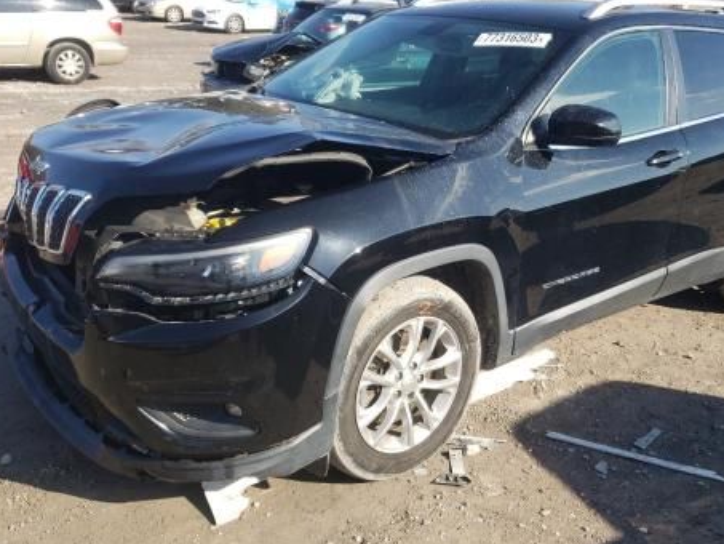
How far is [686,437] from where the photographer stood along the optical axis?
12.6 ft

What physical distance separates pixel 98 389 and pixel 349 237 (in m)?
0.98

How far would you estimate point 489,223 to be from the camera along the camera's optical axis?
3.33 meters

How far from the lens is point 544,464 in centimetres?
358

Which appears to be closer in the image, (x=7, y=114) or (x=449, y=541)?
(x=449, y=541)

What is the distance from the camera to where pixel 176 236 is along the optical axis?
2817 millimetres

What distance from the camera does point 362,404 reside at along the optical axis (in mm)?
3195

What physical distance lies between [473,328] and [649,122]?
5.01ft

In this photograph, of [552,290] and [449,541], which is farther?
[552,290]

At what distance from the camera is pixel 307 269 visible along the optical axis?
280 centimetres

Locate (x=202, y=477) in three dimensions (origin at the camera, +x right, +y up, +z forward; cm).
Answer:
(-53, -68, 287)

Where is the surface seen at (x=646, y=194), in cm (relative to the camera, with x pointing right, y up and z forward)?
(137, 37, 398)

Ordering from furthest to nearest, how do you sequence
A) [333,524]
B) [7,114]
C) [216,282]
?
[7,114], [333,524], [216,282]

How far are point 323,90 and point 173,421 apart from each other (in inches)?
81.1

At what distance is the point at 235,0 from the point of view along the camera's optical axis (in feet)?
81.4

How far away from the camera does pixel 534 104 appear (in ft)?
11.7

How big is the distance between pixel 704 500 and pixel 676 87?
2069 mm

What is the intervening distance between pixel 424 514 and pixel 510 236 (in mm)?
1150

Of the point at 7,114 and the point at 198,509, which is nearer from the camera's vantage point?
the point at 198,509

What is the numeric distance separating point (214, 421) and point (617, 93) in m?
2.45

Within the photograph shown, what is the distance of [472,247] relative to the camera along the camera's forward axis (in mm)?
3276

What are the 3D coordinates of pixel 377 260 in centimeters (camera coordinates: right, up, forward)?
(6, 4, 298)

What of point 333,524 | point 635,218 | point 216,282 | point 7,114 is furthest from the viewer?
point 7,114
